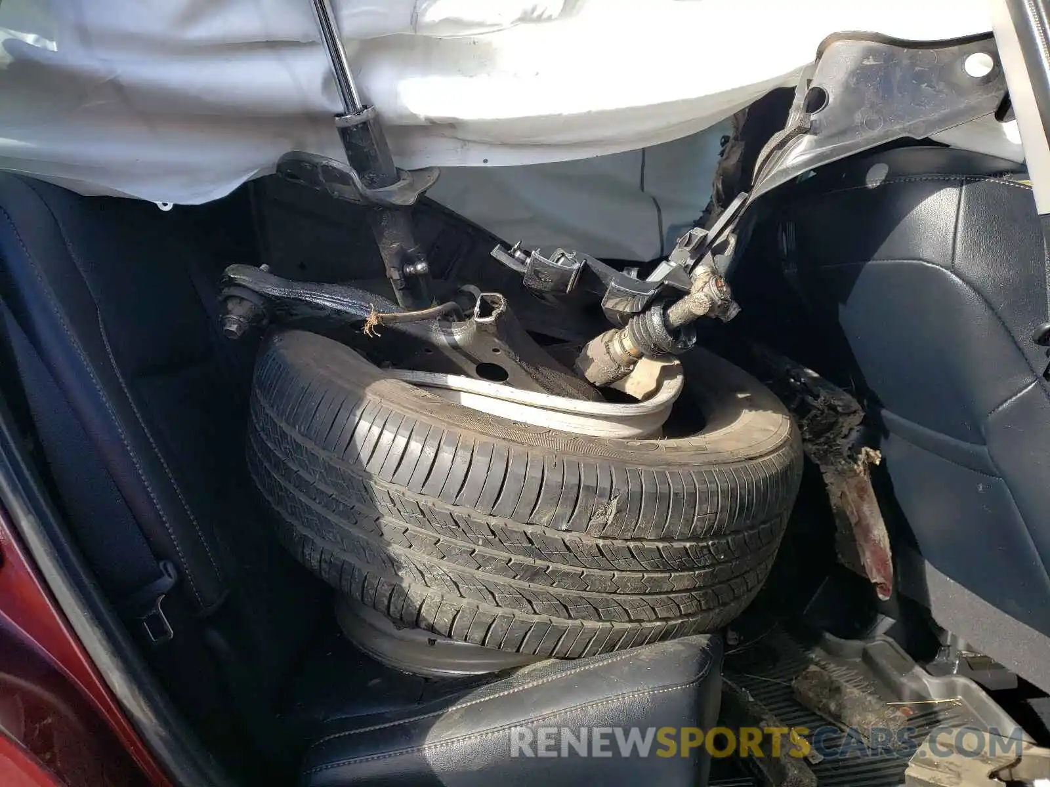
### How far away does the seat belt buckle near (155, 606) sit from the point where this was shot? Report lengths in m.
0.957 meters

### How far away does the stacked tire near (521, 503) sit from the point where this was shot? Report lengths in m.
0.903 meters

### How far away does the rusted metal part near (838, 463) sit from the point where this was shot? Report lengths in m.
1.230 meters

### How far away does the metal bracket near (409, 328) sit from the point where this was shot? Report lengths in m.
1.123 meters

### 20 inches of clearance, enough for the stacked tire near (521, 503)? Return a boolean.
true

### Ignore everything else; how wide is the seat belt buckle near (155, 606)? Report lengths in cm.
4.2 centimeters

